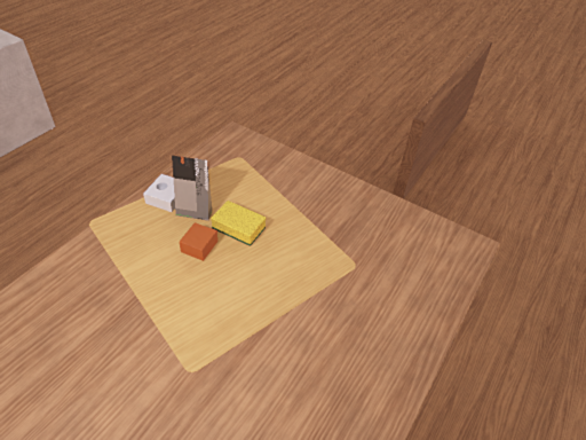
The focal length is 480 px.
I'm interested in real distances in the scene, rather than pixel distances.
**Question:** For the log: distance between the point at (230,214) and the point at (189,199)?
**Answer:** roughly 3.6 inches

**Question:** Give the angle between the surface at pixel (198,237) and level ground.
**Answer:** roughly 0 deg

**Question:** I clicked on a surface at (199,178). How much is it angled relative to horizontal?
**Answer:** roughly 78 deg

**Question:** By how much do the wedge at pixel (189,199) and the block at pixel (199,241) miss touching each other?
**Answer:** roughly 1.5 inches

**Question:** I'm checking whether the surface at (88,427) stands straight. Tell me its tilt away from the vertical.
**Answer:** roughly 90 deg

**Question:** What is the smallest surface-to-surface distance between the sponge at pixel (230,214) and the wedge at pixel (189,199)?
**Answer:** roughly 0.7 inches

